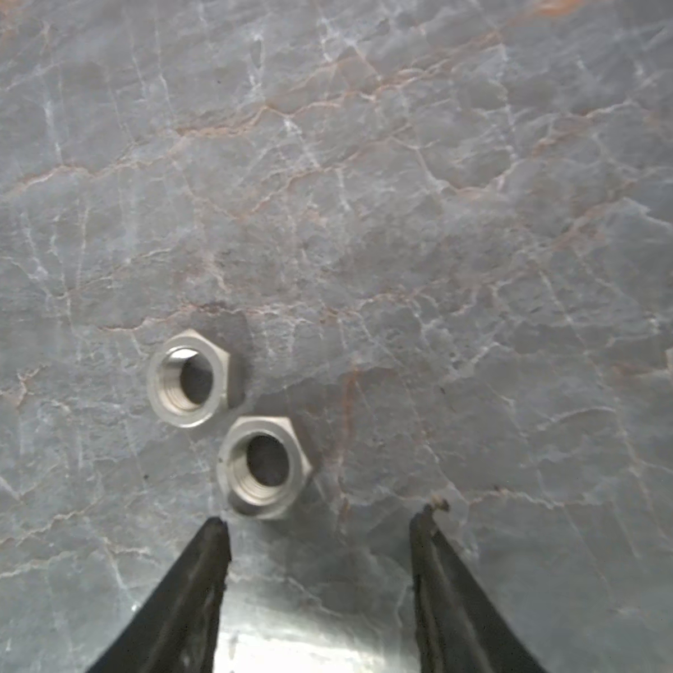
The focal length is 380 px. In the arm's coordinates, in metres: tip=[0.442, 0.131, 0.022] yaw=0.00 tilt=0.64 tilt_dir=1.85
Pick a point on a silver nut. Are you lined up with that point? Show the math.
Silver nut: pixel (264, 461)
Going straight down, the gripper lands at: (319, 527)
Error right in the picture ≈ -0.016 m
Error up in the picture ≈ 0.016 m
Picture right, in the arm's axes = (cos(yaw), sin(yaw)) = (cos(0.00), sin(0.00)) = (1.000, 0.000)
Picture up, in the arm's axes = (-sin(yaw), cos(yaw)) = (0.000, 1.000)
Move = error right * picture right + error up * picture up = -0.016 * (1.000, 0.000) + 0.016 * (0.000, 1.000) = (-0.016, 0.016) m
Target = tip + move = (0.442, 0.131) + (-0.016, 0.016) = (0.426, 0.147) m
Distance to move = sqrt((-0.016)^2 + 0.016^2) = 0.023 m
Lined up (within 0.02 m)? 0.023 >= 0.02, so no
